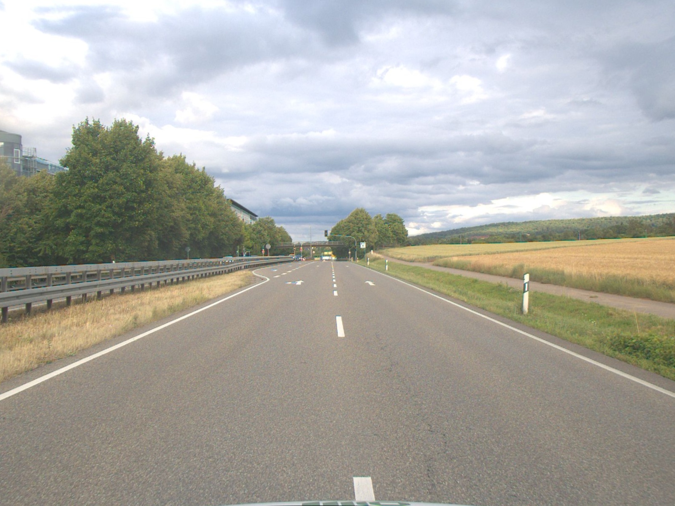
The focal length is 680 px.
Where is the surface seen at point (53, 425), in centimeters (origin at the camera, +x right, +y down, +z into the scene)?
(-248, 144, 591)

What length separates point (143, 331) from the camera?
41.9ft

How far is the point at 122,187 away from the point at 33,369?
50599mm

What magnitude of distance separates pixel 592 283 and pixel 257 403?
31339 millimetres

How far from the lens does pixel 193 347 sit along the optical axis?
10.7 meters

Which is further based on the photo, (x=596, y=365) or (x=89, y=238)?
(x=89, y=238)

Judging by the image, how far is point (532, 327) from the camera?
46.7 feet

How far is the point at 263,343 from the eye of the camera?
11.3 m

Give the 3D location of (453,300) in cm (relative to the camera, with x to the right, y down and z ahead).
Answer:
(368, 144, 2184)

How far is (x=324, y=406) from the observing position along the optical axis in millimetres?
6786

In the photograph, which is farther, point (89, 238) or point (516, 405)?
point (89, 238)

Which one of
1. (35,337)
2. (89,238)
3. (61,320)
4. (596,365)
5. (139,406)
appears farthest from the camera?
(89,238)

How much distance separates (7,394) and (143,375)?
160 cm

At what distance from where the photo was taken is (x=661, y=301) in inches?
1068

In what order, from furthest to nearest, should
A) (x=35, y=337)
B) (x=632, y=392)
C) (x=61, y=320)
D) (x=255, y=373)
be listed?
(x=61, y=320), (x=35, y=337), (x=255, y=373), (x=632, y=392)

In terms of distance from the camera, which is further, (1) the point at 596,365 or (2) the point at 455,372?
(1) the point at 596,365

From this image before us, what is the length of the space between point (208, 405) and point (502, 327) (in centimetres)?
887

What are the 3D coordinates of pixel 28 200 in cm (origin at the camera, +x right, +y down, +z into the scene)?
(-3099, -498, 6752)

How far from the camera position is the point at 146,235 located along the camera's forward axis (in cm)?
7249

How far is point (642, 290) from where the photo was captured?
97.8 ft

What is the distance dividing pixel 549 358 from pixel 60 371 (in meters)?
6.70

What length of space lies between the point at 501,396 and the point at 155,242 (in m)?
69.3

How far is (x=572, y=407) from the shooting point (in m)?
6.86
